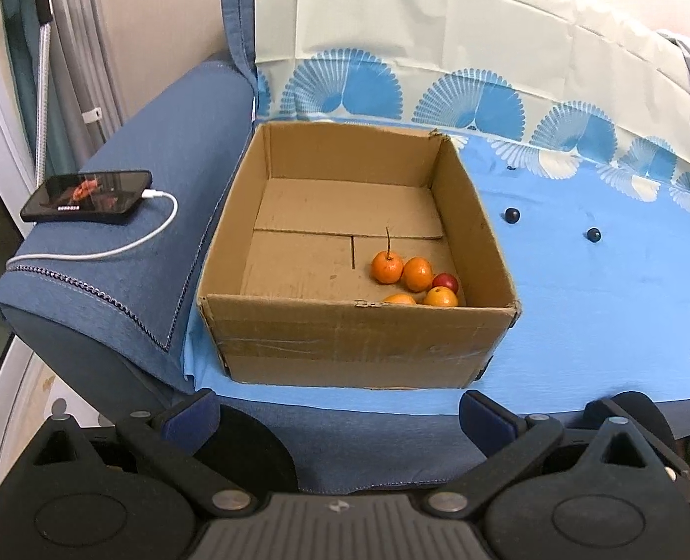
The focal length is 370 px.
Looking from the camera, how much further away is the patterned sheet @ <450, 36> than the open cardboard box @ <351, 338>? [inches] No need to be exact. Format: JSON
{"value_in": 13}
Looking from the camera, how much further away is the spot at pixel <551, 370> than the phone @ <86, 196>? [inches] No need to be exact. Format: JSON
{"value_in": 3}
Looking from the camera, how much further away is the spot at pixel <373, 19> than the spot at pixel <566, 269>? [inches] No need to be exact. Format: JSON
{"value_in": 4}
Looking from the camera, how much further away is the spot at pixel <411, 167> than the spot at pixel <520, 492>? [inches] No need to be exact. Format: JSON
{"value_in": 20}
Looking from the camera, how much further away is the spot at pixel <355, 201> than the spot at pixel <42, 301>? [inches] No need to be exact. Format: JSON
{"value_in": 12}
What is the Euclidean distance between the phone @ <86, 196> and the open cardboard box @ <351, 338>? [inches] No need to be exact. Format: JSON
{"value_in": 12}
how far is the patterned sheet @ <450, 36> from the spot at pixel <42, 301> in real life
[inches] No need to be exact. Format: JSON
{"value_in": 33}
